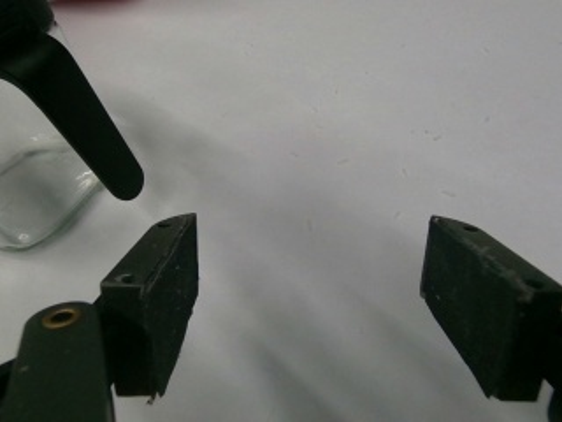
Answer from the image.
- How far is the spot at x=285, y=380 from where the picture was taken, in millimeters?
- It's 112 mm away.
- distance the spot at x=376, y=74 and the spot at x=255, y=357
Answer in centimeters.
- 16.1 cm or so.
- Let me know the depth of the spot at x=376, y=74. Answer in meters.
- Its depth is about 0.208 m.
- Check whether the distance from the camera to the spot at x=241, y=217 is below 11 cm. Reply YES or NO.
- NO
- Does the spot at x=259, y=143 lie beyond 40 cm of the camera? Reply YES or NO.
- NO
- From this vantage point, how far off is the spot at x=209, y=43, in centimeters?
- That's 25.5 cm.
